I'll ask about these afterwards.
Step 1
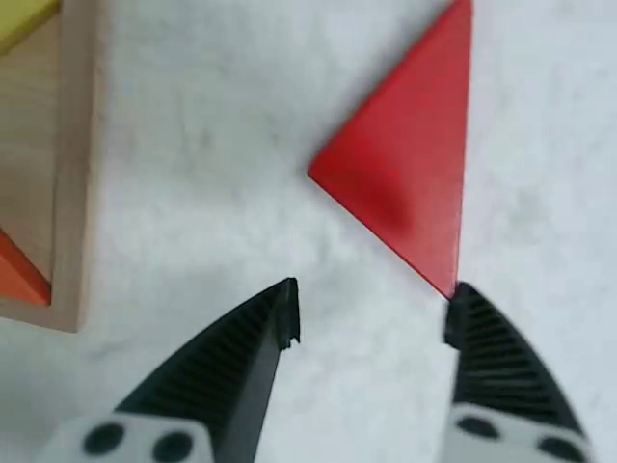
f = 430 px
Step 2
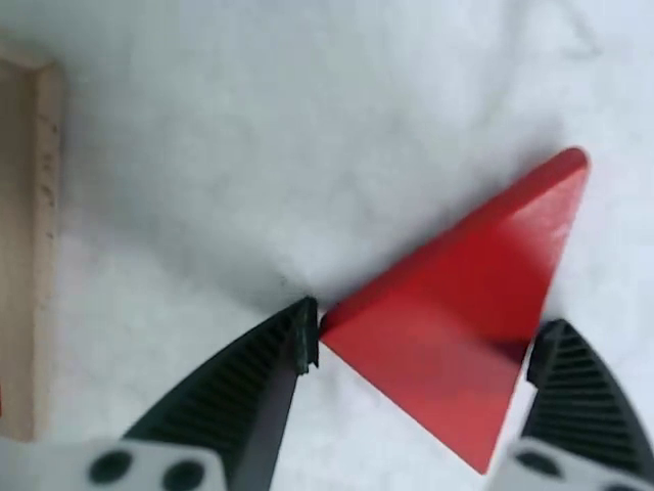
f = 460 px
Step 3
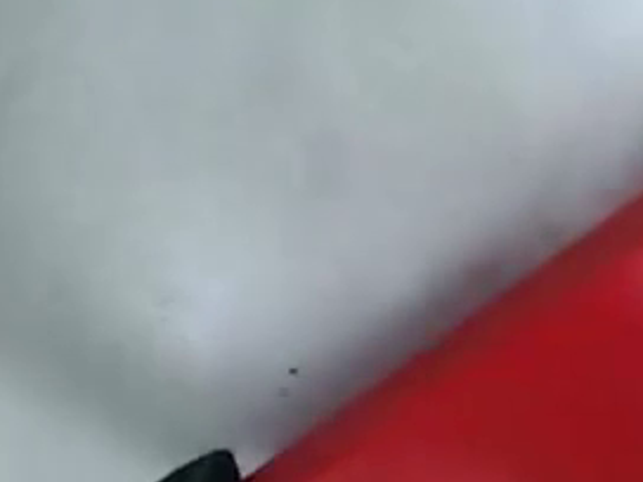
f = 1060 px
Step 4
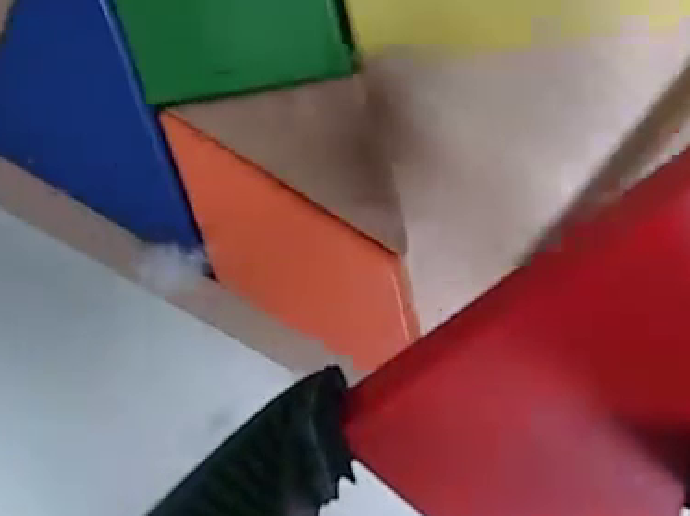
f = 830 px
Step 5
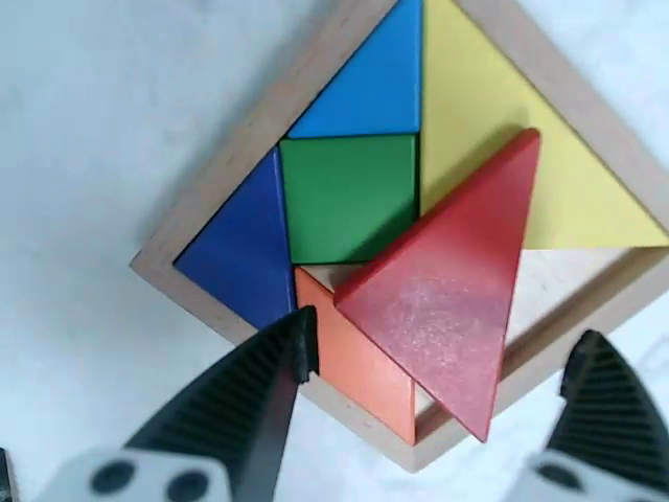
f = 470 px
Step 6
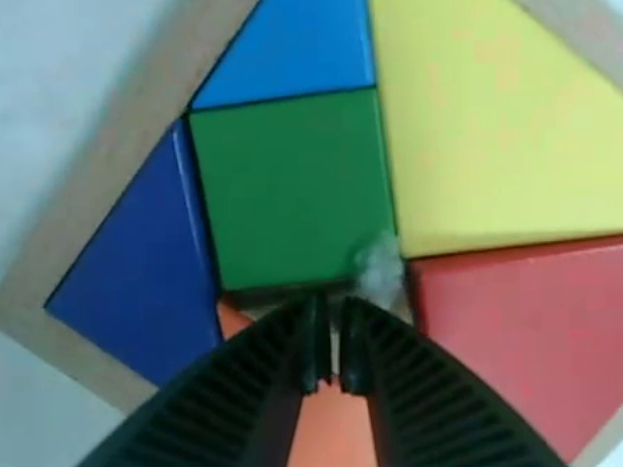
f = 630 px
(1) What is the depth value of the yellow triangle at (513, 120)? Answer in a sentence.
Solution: Relative to the camera, the yellow triangle at (513, 120) sits at a depth of 11.2 cm.
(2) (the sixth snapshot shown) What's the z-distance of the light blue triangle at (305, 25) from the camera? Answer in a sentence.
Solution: The camera is separated from the light blue triangle at (305, 25) by 11.0 cm.
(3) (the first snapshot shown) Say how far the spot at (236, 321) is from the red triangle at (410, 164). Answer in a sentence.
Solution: Going straight from the spot at (236, 321) to the red triangle at (410, 164) covers 7.3 cm.
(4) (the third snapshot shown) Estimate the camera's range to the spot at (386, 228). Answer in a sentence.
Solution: The depth of the spot at (386, 228) is 10.7 cm.
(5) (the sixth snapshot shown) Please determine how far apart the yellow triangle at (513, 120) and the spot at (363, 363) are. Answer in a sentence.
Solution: The vector from the yellow triangle at (513, 120) to the spot at (363, 363) has a length of 5.2 cm.
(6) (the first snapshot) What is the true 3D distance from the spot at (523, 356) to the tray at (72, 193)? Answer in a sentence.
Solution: As the crow flies, the spot at (523, 356) to the tray at (72, 193) is 14.0 cm.
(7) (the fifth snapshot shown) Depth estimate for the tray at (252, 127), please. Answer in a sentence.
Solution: In camera coordinates, the tray at (252, 127) has a depth of 12.2 cm.
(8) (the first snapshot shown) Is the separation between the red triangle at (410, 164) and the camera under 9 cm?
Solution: No
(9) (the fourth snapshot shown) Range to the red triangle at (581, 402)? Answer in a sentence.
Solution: The red triangle at (581, 402) lies at roughly 10.8 cm from the camera.
